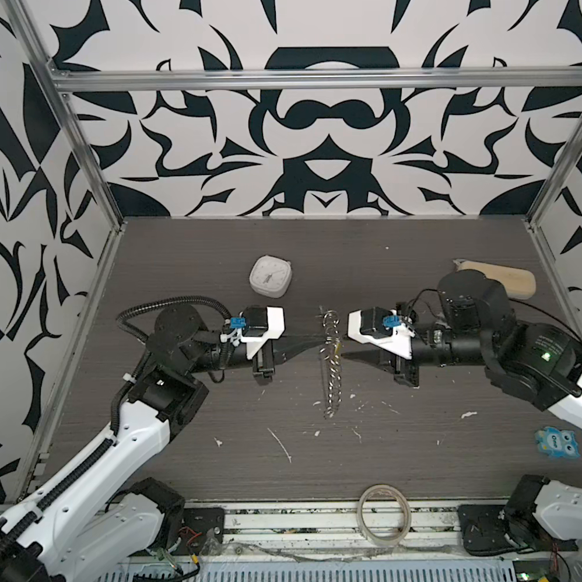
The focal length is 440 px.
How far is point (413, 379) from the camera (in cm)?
57.0
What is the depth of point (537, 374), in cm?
45.7
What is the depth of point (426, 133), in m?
1.090
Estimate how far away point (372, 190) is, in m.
1.209
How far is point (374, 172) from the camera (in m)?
1.166
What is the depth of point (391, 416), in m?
0.891
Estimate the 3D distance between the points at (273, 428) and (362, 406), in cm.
18.4
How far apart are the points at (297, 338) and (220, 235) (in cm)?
69.4
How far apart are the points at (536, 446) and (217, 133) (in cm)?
96.3
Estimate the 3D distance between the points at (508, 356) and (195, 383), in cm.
38.4
